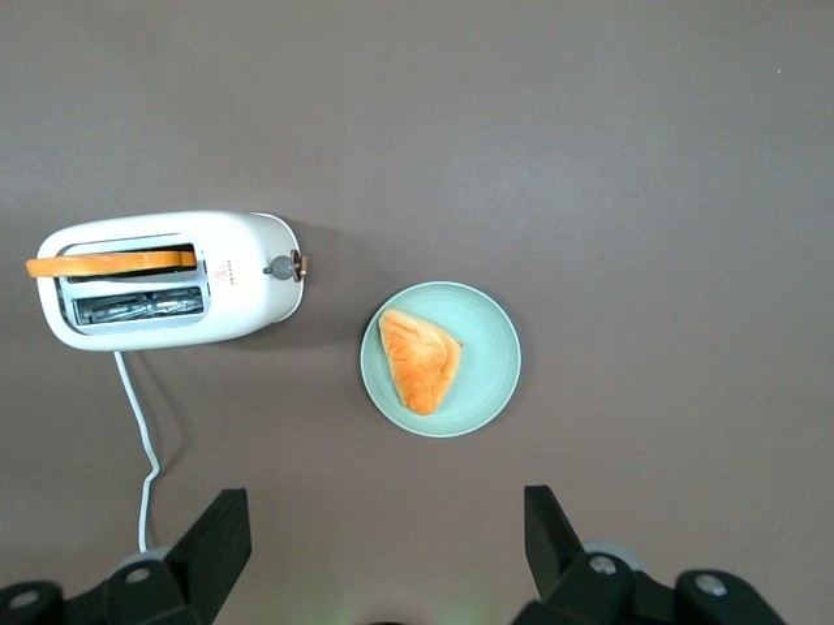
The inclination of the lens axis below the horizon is 82°.
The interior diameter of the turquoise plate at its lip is 0.185 m.
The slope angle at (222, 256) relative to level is 5°.
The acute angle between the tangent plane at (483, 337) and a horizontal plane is 4°.
